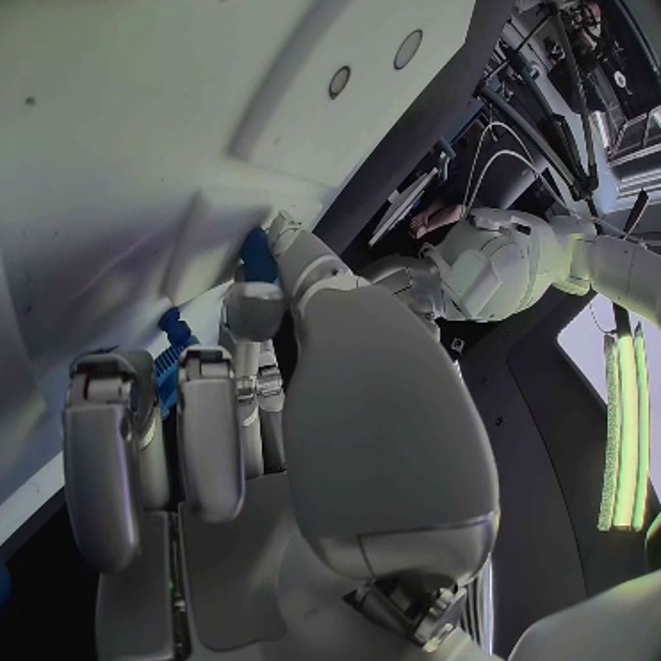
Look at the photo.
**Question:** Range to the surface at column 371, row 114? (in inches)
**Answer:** 4.9 inches

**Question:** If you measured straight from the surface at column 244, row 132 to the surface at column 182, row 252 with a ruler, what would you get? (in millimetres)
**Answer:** 45 millimetres

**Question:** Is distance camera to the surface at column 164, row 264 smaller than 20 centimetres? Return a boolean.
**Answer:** True

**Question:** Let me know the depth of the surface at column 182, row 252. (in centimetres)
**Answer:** 8.4 centimetres

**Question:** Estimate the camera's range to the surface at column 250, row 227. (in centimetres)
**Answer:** 11.6 centimetres

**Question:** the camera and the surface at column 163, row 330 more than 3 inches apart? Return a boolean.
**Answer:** True

